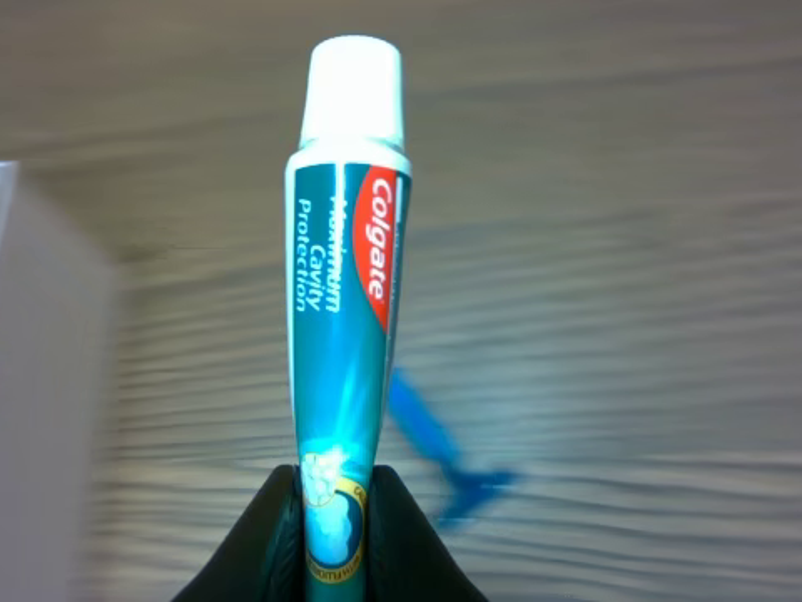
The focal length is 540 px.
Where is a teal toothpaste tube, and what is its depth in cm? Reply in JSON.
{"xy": [350, 166], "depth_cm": 7.7}
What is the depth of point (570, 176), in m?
0.29
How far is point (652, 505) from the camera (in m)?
0.22
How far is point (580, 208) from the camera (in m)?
0.28
